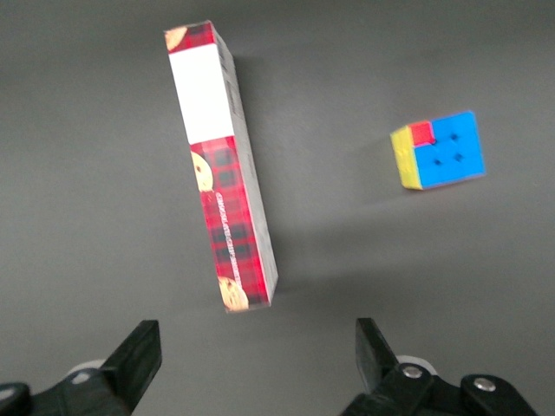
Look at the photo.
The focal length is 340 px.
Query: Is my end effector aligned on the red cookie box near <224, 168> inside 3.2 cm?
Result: no
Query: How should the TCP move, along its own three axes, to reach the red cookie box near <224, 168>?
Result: left by 3.3 cm, up by 6.9 cm, forward by 12.6 cm
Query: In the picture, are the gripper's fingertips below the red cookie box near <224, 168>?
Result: yes
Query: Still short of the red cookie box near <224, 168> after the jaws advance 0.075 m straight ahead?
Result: yes
